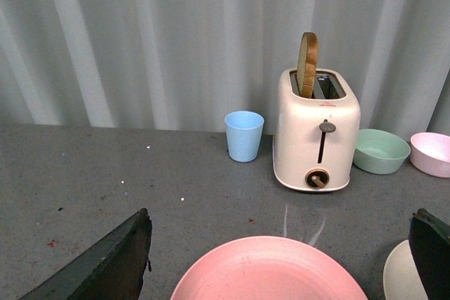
<question>depth from camera for the pink plate @ x=271, y=295
Give it in centimeters. Digits only.</question>
<answer>38.7</answer>
<question>Should the arm shift up or down, in the image from its camera, to be aimed at the pink plate @ x=271, y=295?</question>
<answer>down</answer>
